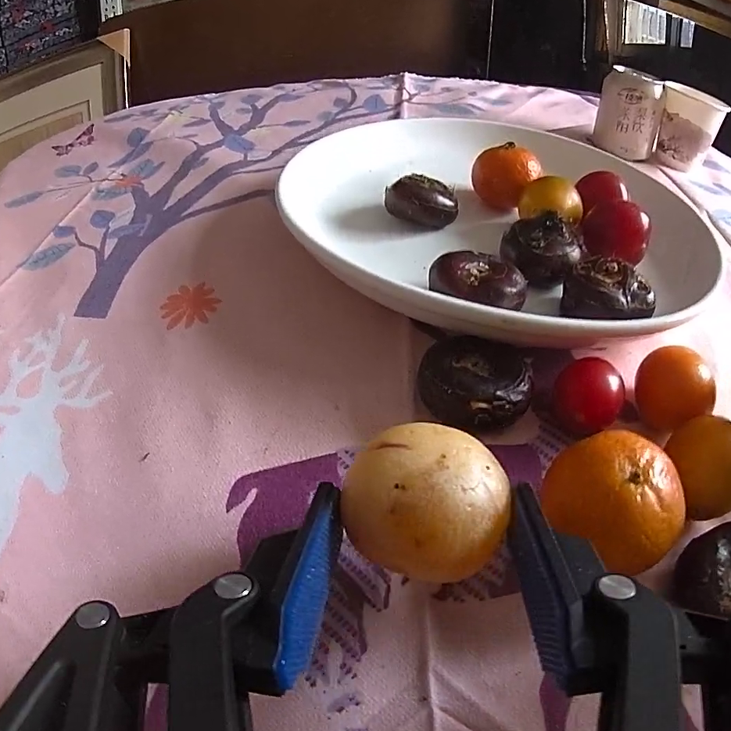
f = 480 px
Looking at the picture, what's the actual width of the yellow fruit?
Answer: Approx. 4.0 cm.
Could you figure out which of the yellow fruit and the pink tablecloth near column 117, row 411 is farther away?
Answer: The pink tablecloth.
